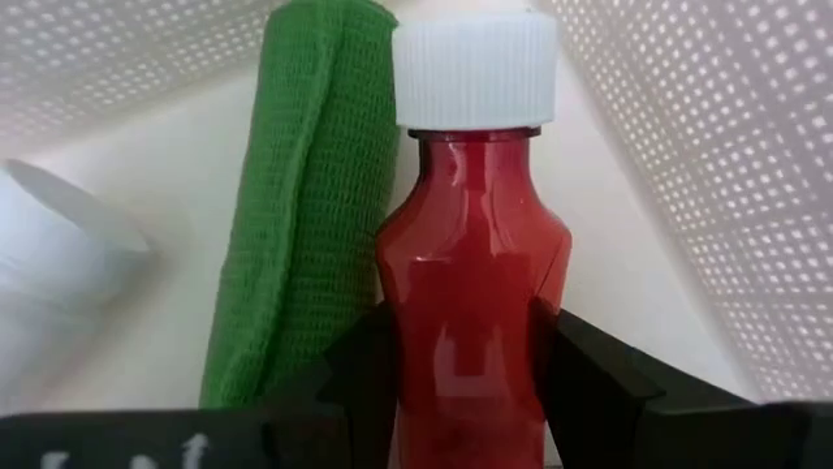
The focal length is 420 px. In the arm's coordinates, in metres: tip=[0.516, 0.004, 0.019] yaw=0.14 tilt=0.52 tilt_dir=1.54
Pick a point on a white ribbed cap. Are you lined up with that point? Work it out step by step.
White ribbed cap: at (474, 73)
Where the gripper would land: (458, 312)
Offset right in the picture ≈ -0.004 m
Offset up in the picture ≈ 0.040 m
Picture right, in the arm's axes = (cos(yaw), sin(yaw)) = (cos(0.14), sin(0.14)) = (0.990, 0.140)
Picture up, in the arm's axes = (-sin(yaw), cos(yaw)) = (-0.140, 0.990)
Move = offset right · picture right + offset up · picture up = -0.004 · (0.990, 0.140) + 0.040 · (-0.140, 0.990) = (-0.010, 0.039) m
New position = tip + move = (0.516, 0.004) + (-0.010, 0.039) = (0.506, 0.043) m
Length of the move = √((-0.010)² + 0.039²) = 0.040 m
Lined up (within 0.02 m)? 0.040 ≥ 0.02, so no
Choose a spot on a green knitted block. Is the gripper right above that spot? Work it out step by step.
Green knitted block: at (306, 210)
Where the gripper would land: (458, 312)
Offset right in the picture ≈ -0.037 m
Offset up in the picture ≈ 0.023 m
Picture right, in the arm's axes = (cos(yaw), sin(yaw)) = (cos(0.14), sin(0.14)) = (0.990, 0.140)
Picture up, in the arm's axes = (-sin(yaw), cos(yaw)) = (-0.140, 0.990)
Move = offset right · picture right + offset up · picture up = -0.037 · (0.990, 0.140) + 0.023 · (-0.140, 0.990) = (-0.040, 0.018) m
New position = tip + move = (0.516, 0.004) + (-0.040, 0.018) = (0.476, 0.022) m
Length of the move = √((-0.040)² + 0.018²) = 0.044 m
Lined up (within 0.02 m)? 0.044 ≥ 0.02, so no
